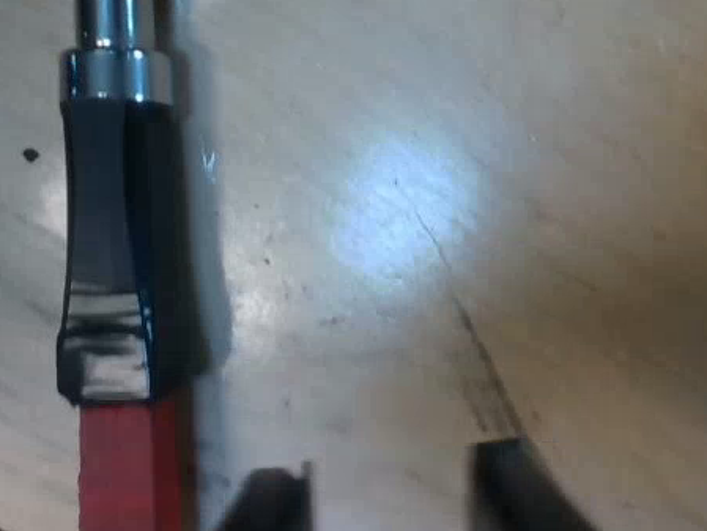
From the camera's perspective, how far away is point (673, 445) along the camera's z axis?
0.764 feet

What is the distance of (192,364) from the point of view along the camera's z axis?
25.3cm

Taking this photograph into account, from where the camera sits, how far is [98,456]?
0.233 metres

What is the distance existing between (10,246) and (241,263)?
0.208ft

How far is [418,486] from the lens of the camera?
246mm

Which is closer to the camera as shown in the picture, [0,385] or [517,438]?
[517,438]

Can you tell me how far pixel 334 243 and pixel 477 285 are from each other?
37 mm

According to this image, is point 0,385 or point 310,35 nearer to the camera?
point 310,35

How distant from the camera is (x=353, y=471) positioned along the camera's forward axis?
248 millimetres

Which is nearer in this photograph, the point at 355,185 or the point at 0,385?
the point at 355,185

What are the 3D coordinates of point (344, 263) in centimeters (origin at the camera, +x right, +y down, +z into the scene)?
(-0.2, 0.0, 24.2)

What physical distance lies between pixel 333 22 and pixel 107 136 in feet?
0.197

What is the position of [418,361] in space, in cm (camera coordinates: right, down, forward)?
(1.6, 2.4, 24.2)

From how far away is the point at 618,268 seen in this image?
230 mm

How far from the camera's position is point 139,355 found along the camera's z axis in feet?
0.749

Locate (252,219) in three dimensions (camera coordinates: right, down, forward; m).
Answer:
(-0.026, -0.012, 0.245)

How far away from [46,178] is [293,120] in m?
0.068

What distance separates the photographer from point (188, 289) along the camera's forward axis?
0.250 metres

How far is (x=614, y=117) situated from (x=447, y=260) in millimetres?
51

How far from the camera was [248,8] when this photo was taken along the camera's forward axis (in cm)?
23.9
